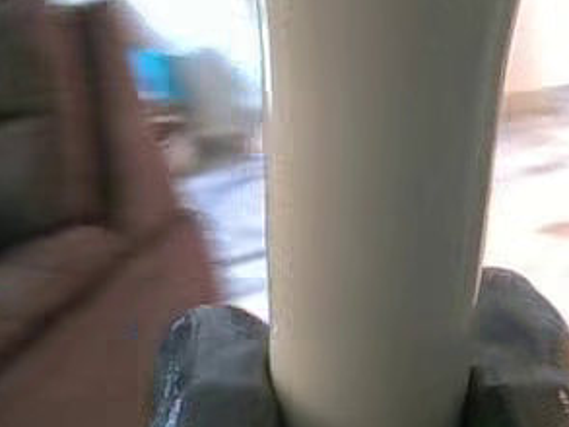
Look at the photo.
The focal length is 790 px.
- What is the depth value of the spot at <420, 270> (centimetres)?
- 7 cm
- Estimate depth: the spot at <480, 237>.
1. 15 cm
2. 33 cm
3. 7 cm
4. 3 cm
- 3. 7 cm
- What's the distance to the spot at <296, 98> from the camera position?
1. 7 cm
2. 11 cm
- 1. 7 cm
